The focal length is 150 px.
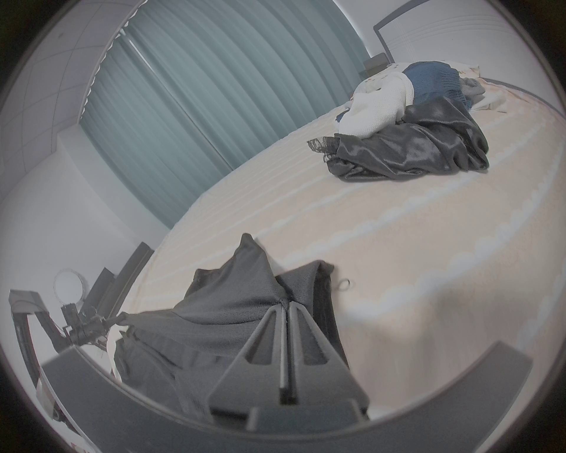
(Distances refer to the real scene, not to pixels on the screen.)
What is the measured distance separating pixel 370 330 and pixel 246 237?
20.7 centimetres

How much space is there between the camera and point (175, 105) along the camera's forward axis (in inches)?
43.78

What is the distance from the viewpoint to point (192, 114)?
1.197m

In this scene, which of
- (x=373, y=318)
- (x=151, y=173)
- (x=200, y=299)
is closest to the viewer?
(x=373, y=318)

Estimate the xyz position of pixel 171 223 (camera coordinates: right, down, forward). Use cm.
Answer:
(-182.1, -5.7, 218.0)

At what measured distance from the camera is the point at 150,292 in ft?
1.338

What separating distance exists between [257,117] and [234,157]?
462mm

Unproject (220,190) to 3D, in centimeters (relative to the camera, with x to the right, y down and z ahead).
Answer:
(-35.9, -20.8, 84.0)

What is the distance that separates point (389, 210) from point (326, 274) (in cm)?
9.5

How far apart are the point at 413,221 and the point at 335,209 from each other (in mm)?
93

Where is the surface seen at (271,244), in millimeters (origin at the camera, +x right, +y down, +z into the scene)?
(-15, 24, 213)

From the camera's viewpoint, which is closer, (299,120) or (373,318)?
(373,318)

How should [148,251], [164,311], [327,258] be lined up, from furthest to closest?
[148,251] > [164,311] > [327,258]

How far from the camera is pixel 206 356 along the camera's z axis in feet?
0.416

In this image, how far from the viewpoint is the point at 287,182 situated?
0.339 metres

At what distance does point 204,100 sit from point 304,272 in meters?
1.779

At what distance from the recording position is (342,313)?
0.103 meters

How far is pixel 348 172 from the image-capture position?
21.0 centimetres

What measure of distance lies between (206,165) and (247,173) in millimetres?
1153

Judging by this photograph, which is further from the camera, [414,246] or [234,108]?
[234,108]

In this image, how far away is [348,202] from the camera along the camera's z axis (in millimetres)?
185

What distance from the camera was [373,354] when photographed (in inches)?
2.83
